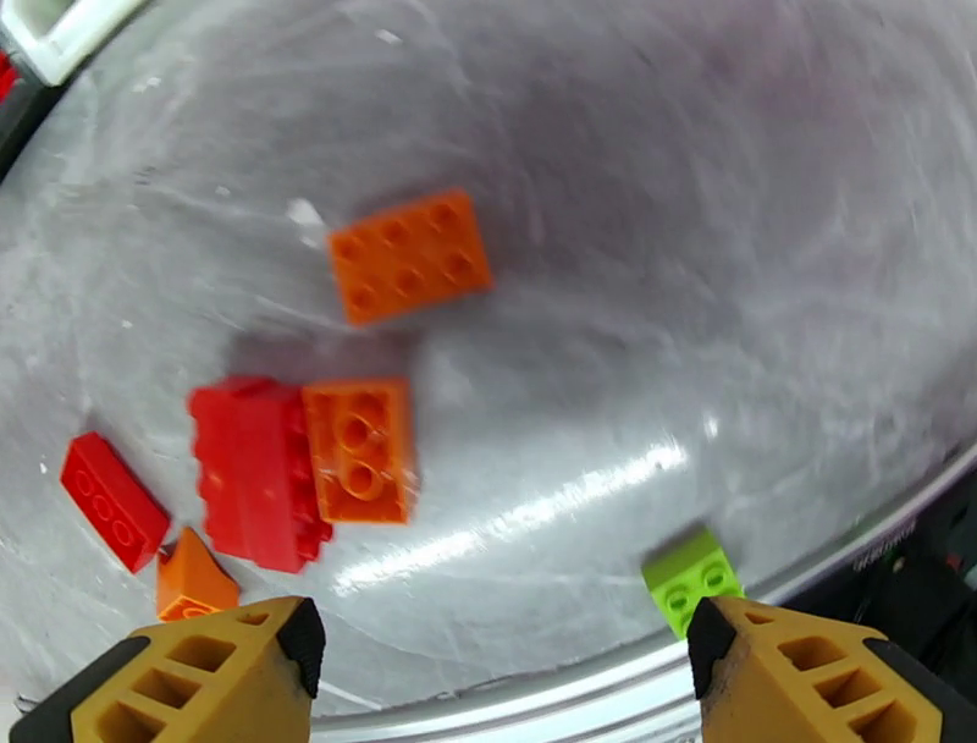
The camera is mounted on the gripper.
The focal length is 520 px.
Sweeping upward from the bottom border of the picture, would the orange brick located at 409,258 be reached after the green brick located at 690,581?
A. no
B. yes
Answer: B
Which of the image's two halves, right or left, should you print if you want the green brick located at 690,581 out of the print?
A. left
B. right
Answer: A
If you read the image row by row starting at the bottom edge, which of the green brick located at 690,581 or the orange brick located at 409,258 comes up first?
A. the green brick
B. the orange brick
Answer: A
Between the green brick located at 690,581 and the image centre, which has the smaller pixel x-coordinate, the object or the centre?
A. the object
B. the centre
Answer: B
